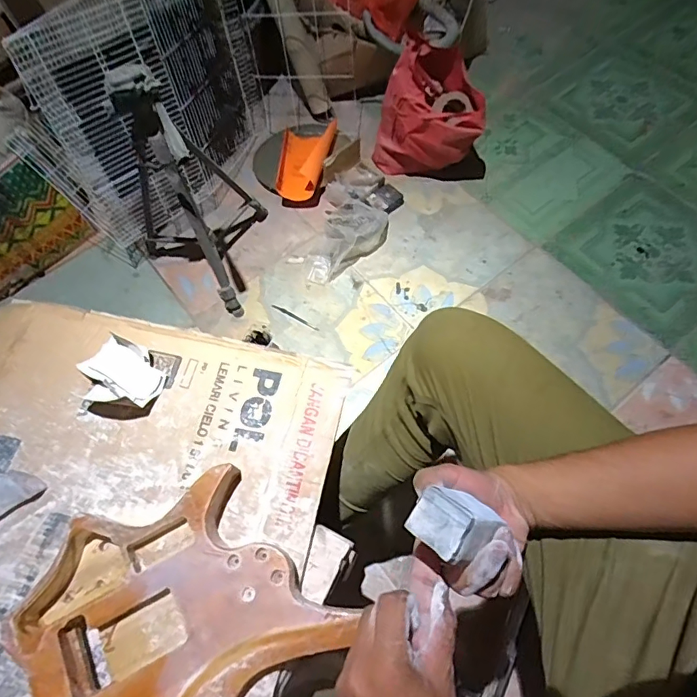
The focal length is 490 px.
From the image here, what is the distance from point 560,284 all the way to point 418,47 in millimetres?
641

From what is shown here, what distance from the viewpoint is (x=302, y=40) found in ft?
4.236

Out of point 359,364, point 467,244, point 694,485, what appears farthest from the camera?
point 467,244

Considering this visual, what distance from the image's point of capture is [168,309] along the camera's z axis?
123.9 centimetres

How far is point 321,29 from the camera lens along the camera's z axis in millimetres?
1269

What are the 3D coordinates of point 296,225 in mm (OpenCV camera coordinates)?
(-141, -335, 1323)

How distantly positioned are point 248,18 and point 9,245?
2.708 feet

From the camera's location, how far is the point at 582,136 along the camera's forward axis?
4.407ft

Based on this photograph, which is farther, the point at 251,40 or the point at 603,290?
the point at 251,40

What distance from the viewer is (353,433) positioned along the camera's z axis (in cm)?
67.0

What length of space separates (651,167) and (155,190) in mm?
1281

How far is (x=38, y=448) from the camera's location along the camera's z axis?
2.082ft

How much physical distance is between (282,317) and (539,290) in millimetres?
623

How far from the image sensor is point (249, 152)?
1.417m

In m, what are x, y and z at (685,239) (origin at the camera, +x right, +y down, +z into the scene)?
(0.828, -0.268, 1.200)

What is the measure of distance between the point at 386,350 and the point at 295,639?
2.349 ft

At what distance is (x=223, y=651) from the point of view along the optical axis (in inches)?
19.81

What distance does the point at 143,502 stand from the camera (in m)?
0.609

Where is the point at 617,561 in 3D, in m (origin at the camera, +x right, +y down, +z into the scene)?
(0.232, 0.184, 0.422)

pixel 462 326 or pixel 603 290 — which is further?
pixel 603 290

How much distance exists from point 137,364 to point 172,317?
0.599 m

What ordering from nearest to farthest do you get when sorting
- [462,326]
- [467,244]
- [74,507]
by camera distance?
[462,326], [74,507], [467,244]

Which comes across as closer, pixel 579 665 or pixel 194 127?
pixel 579 665
